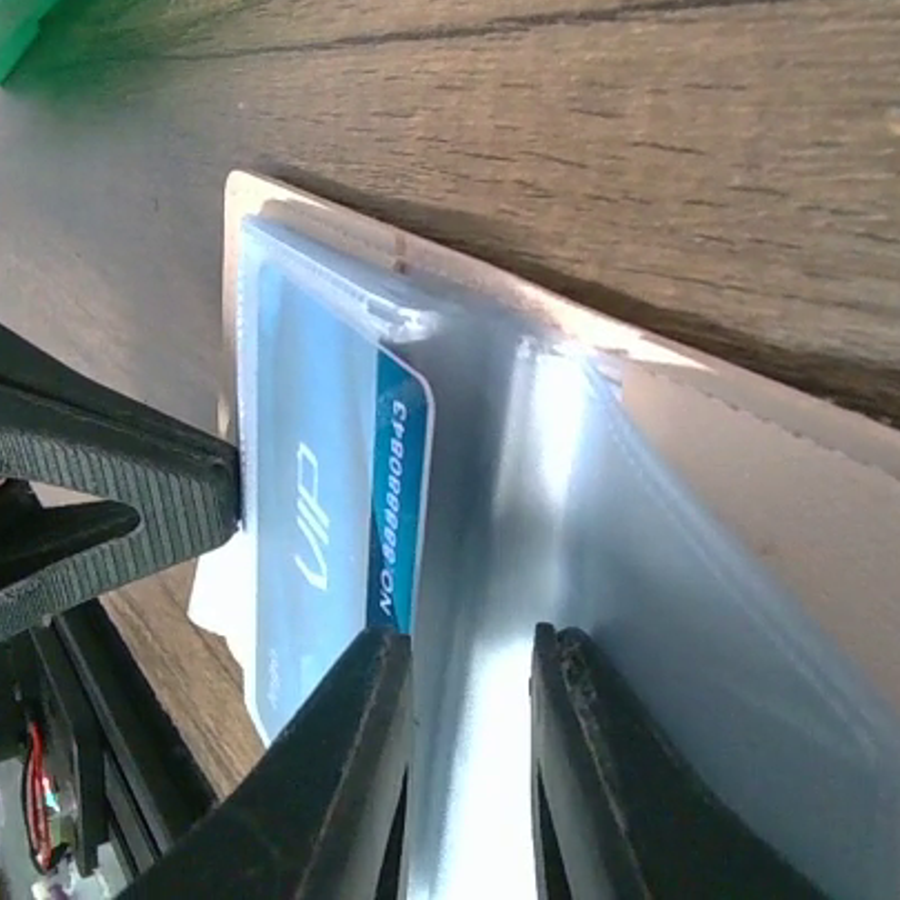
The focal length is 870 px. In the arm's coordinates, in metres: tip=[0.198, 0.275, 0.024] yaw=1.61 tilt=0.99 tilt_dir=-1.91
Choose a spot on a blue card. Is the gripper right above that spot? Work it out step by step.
Blue card: at (394, 478)
Going straight down, the gripper lands at: (552, 653)
Gap right in the image: about -0.021 m
Gap up in the image: about 0.017 m
Image right, in the arm's axes = (cos(yaw), sin(yaw)) = (cos(1.61), sin(1.61)) = (-0.039, 0.999)
Image up, in the arm's axes = (-sin(yaw), cos(yaw)) = (-0.999, -0.039)
Move = gap right * image right + gap up * image up = -0.021 * (-0.039, 0.999) + 0.017 * (-0.999, -0.039) = (-0.016, -0.022) m
Goal = tip + move = (0.198, 0.275) + (-0.016, -0.022) = (0.182, 0.253) m
Distance to move = sqrt((-0.016)^2 + (-0.022)^2) = 0.027 m
Lined up (within 0.02 m)? 0.027 >= 0.02, so no
